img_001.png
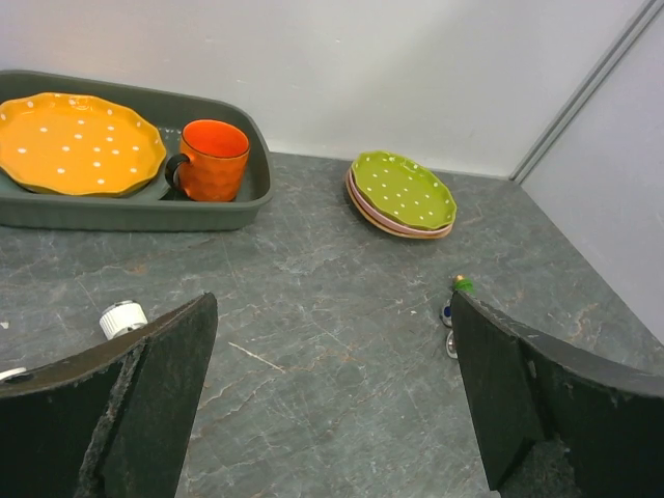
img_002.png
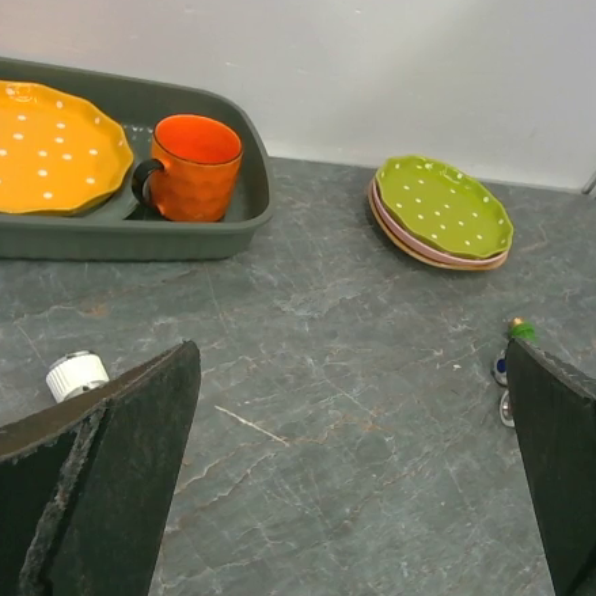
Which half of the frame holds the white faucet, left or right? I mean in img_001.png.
left
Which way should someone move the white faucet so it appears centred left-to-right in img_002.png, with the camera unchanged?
right
